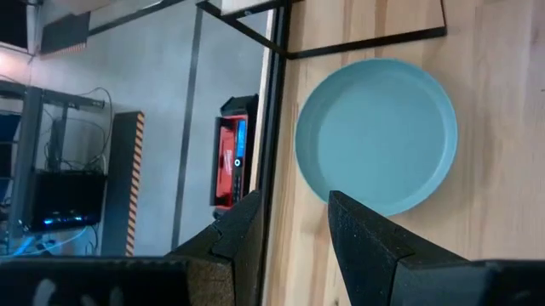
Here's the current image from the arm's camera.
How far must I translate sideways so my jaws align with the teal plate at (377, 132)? Looks like 0.113 m right.
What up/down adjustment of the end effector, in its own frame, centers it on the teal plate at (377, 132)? Move 0.031 m down.
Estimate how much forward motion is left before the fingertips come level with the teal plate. Close to 0.225 m.
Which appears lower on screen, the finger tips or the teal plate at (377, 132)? The finger tips are lower in the picture.
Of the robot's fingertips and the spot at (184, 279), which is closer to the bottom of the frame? The spot at (184, 279) is closer to the bottom edge than the robot's fingertips.
